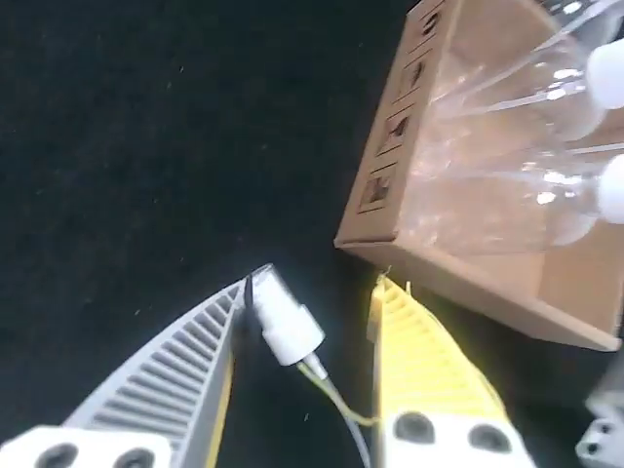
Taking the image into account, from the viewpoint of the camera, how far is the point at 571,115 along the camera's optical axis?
0.176 meters

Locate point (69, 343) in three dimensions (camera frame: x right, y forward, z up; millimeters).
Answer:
(-92, 176, -45)

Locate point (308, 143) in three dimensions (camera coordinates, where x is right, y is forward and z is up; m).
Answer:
(0.004, 0.227, 0.044)

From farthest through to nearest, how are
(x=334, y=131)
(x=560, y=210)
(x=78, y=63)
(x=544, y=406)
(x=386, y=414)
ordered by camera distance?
(x=544, y=406), (x=334, y=131), (x=78, y=63), (x=560, y=210), (x=386, y=414)

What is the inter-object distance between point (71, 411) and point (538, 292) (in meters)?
0.264

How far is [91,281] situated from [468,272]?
15.9 centimetres

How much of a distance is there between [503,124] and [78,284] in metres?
0.256

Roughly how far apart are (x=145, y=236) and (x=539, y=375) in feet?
0.808

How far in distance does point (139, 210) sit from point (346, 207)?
0.333ft

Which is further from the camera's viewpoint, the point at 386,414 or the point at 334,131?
the point at 334,131

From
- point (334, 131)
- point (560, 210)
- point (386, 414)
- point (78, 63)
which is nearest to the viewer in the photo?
point (386, 414)

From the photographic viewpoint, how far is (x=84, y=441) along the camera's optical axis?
7.0 cm

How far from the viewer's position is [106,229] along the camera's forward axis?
185 millimetres

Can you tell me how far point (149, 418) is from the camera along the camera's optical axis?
3.22 inches

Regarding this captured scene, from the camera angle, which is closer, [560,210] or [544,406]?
[560,210]

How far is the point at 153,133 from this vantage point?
19.6cm

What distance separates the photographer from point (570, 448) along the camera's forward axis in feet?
0.920

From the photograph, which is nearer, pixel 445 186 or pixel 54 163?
pixel 54 163

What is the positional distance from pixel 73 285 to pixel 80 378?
0.122 ft

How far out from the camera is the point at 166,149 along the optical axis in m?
0.198

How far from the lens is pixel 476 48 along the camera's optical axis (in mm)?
262

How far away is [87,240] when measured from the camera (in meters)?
0.182

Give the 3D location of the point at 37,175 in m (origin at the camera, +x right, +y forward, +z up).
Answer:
(-0.105, 0.177, 0.021)
